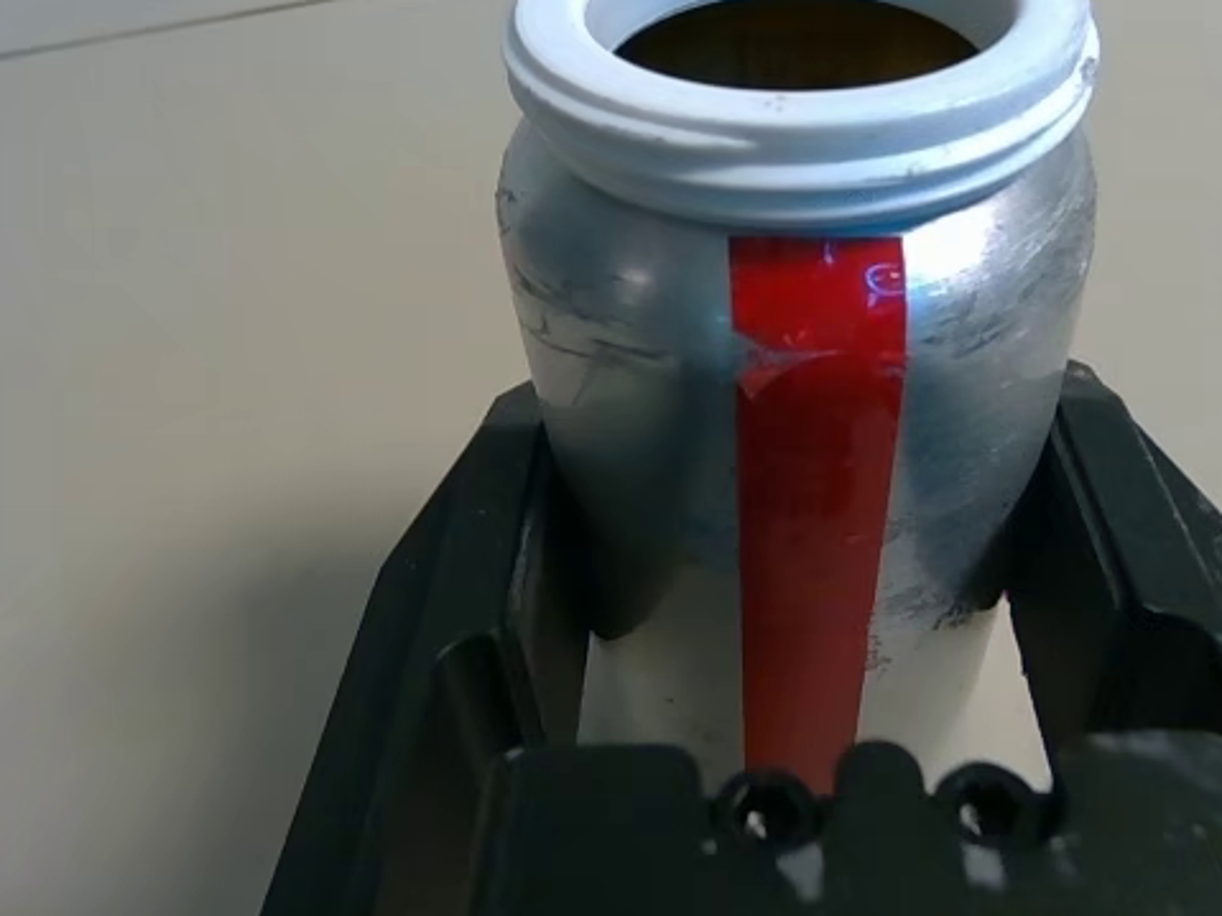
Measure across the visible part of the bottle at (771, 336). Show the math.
Real span ≈ 4.5 cm
Endpoints: (522, 324), (1067, 352)
Span in pixels = √((1067 - 522)² + (352 - 324)²) = 546 px
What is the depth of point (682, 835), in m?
0.06
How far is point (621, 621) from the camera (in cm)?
10.0
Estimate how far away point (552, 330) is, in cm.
8.1
